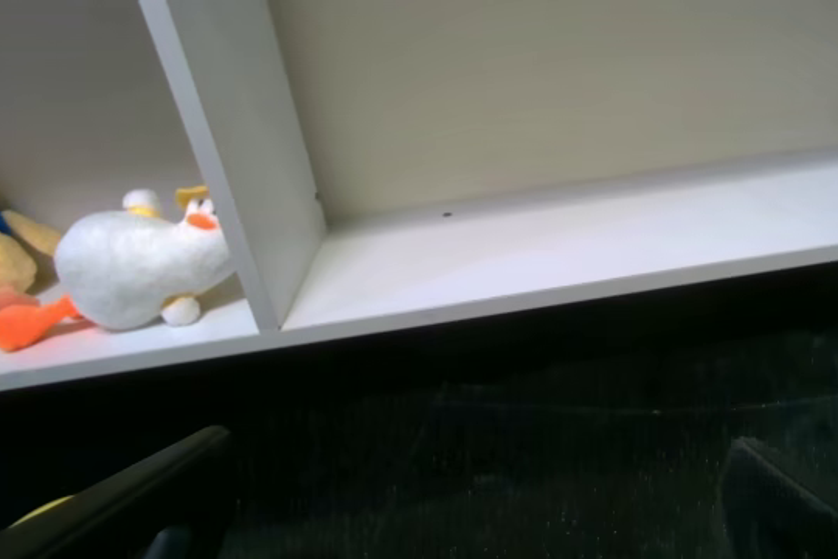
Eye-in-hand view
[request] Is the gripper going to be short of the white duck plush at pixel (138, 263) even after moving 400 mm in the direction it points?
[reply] no
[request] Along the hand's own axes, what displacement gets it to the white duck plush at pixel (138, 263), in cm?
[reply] Go 21.4 cm left, 6.2 cm down and 20.3 cm forward.
